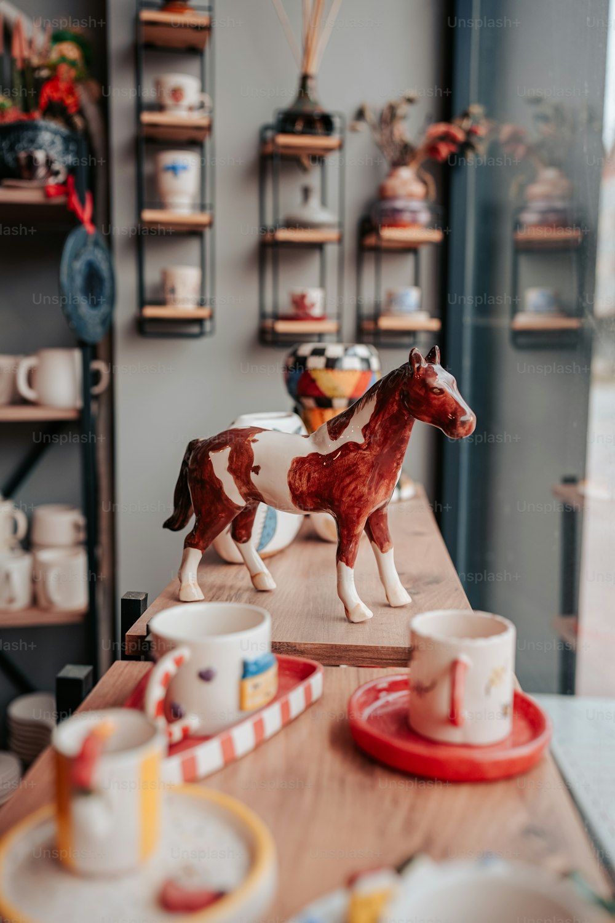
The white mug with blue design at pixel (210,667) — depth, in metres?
The camera sees the white mug with blue design at pixel (210,667) at a depth of 0.782 metres.
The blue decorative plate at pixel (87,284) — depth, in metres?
The camera sees the blue decorative plate at pixel (87,284) at a depth of 1.718 metres.
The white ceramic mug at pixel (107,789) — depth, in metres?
The camera sees the white ceramic mug at pixel (107,789) at a depth of 0.639 metres.
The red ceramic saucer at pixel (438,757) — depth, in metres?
The camera sees the red ceramic saucer at pixel (438,757) at a depth of 0.759 metres.
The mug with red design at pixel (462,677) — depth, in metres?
The camera sees the mug with red design at pixel (462,677) at a depth of 0.762 metres.
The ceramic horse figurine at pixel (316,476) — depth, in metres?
The camera sees the ceramic horse figurine at pixel (316,476) at a depth of 1.024 metres.
